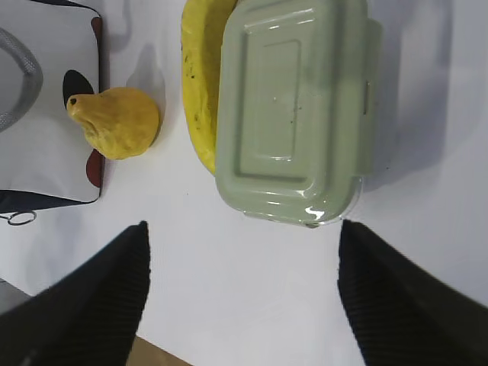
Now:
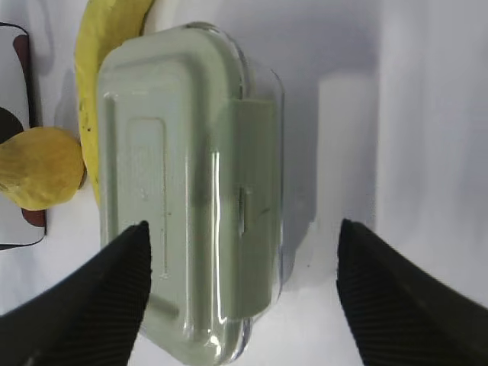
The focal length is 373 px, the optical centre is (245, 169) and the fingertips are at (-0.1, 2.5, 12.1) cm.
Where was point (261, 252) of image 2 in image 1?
[373, 132]
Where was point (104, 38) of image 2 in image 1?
[212, 5]
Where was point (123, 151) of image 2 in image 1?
[254, 70]
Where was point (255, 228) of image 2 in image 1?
[371, 114]
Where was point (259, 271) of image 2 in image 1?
[372, 145]
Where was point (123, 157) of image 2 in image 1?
[257, 74]
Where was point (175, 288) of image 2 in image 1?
[303, 163]
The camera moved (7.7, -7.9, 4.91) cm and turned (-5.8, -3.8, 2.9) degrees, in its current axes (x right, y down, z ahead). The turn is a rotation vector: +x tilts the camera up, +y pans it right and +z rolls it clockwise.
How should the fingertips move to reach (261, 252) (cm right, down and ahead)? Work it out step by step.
Match in image 1: (373, 132)
Lens distortion: small
Without the rotation = (373, 132) rotated by (5.8, 3.8, -2.9) degrees = (401, 84)
Shift in y = 84 − 252 = -168 px
Pixels from centre = 84 − 169 = -85 px
Depth = (focal length × move down − pixels from centre × move ahead) ÷ shift = (373 × (-7.9) − (-85) × 4.91) ÷ (-168) = (-2946.7 − (-417.35)) ÷ (-168) = -2529.35 ÷ (-168) = 15.1 cm
Right of the camera = (x − centre x) × depth ÷ focal length = (261 − 245) × 15.1 ÷ 373 = 0.6 cm
Down from the camera = (y − centre y) × depth ÷ focal length = (252 − 169) × 15.1 ÷ 373 = 3.4 cm
Offset = (right, down, depth) − fingertips = (0.6, 3.4, 15.1) − (-0.1, 2.5, 12.1) = (0.7, 0.9, 3.0) cm
Between the fingers? no
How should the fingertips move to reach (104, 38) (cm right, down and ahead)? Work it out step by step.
Match in image 1: (212, 5)
Lens distortion: small
Without the rotation = (212, 5) rotated by (5.8, 3.8, -2.9) degrees = (226, -40)
Shift in x = 226 − 104 = 122 px
Pixels from centre = 226 − 245 = -19 px
Depth = (focal length × move right − pixels from centre × move ahead) ÷ shift = (373 × 7.7 − (-19) × 4.91) ÷ 122 = (2872.1 − (-93.29)) ÷ 122 = 2965.39 ÷ 122 = 24.3 cm
Right of the camera ≈ -9.1 cm
Down from the camera ≈ -8.4 cm
Offset = (right, down, depth) − fingertips = (-9.1, -8.4, 24.3) − (-0.1, 2.5, 12.1) = (-9.0, -10.9, 12.2) cm
Between the fingers? no
